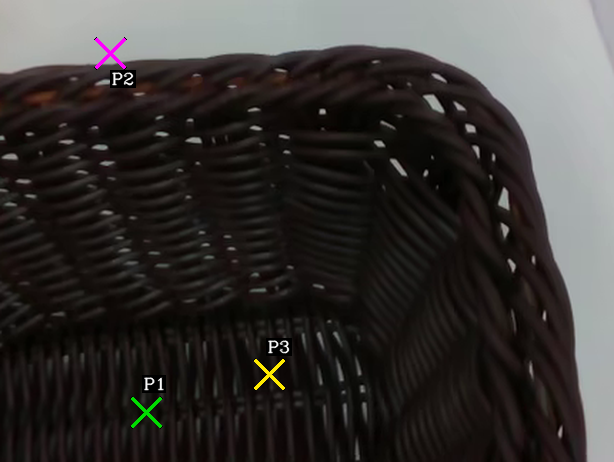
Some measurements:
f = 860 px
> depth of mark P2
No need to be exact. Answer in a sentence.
Mark P2 has a depth from the camera of 355 millimeters.
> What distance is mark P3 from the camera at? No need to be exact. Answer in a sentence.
The camera sees mark P3 at a depth of 318 millimeters.
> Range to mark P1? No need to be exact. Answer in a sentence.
The distance between the lens and mark P1 is 311 millimeters.
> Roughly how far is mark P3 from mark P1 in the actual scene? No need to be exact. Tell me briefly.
Straight-line distance, mark P3 to mark P1: 47 millimeters.
